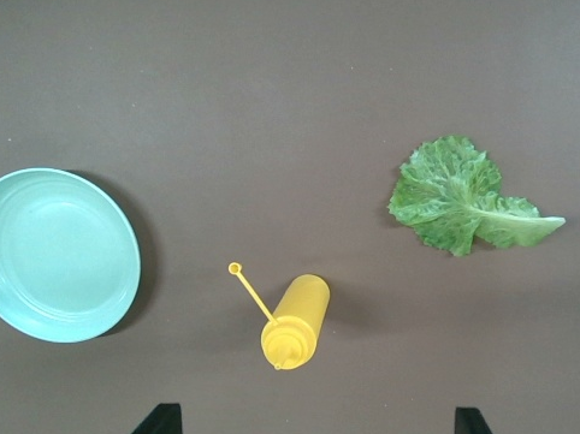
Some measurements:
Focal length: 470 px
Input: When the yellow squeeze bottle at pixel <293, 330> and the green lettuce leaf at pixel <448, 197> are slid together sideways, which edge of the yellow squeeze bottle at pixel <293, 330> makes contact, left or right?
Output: right
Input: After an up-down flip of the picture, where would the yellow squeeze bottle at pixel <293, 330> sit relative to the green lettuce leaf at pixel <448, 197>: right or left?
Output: left
